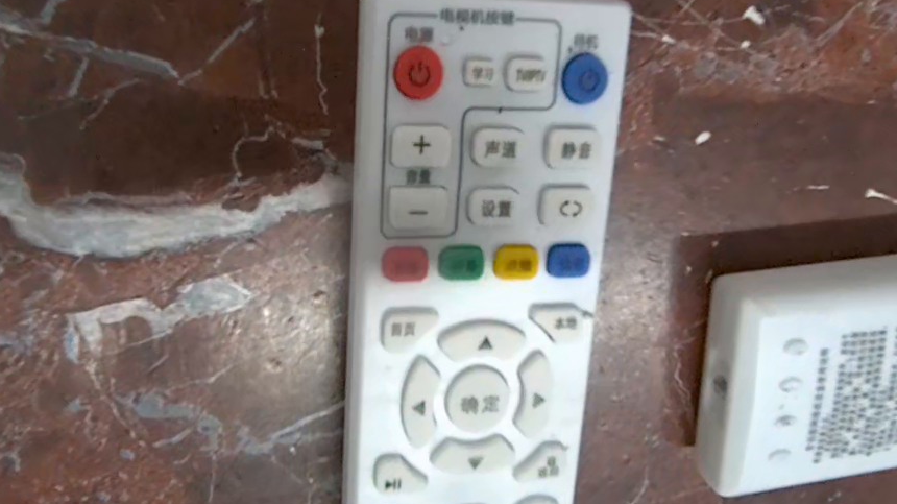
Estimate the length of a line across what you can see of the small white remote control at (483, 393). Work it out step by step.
Actual size ~ 4.8 cm
Opposite edges: (347, 388), (583, 397)
Size in the image = sqrt((583 - 347)**2 + (397 - 388)**2) = 236 px
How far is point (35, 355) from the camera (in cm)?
13.8
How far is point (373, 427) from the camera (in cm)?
13.6
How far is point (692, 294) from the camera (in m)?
0.165
